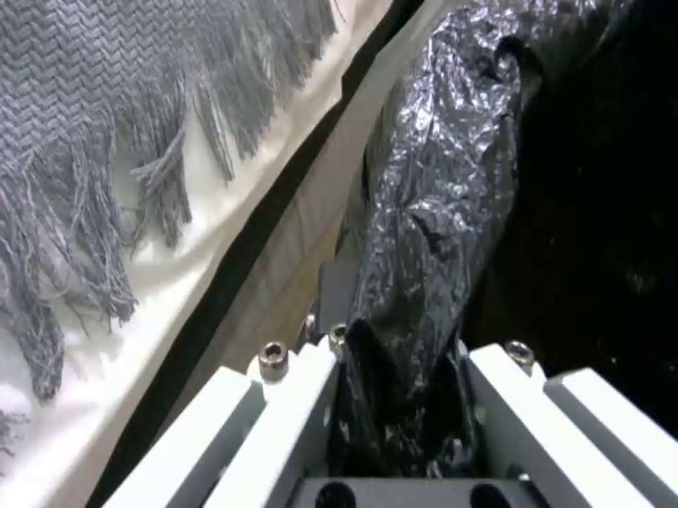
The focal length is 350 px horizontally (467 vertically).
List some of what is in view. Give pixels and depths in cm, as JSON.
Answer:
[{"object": "bag", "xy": [438, 211], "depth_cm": 9.8}]

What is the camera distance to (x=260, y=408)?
0.276 feet

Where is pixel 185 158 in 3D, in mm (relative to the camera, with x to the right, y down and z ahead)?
(-129, -60, 288)

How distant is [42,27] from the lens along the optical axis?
0.20 meters

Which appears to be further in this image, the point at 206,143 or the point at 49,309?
the point at 206,143

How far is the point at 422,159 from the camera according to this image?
0.341 ft

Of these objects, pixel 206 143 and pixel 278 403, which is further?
pixel 206 143

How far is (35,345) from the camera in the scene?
0.658 feet

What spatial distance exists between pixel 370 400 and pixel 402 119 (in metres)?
0.07

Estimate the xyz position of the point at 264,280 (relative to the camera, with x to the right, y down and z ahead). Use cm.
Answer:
(-13.8, 3.8, 63.8)

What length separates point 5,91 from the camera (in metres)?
0.19

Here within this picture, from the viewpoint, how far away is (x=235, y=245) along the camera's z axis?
43.4 cm

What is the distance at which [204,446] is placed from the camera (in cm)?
6.6

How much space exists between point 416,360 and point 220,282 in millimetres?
368

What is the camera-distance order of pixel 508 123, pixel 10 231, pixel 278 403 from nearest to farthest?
pixel 278 403 → pixel 508 123 → pixel 10 231

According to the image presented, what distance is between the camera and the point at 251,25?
12.73 inches

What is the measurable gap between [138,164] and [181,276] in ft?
0.28

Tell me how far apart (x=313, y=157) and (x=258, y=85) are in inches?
10.59
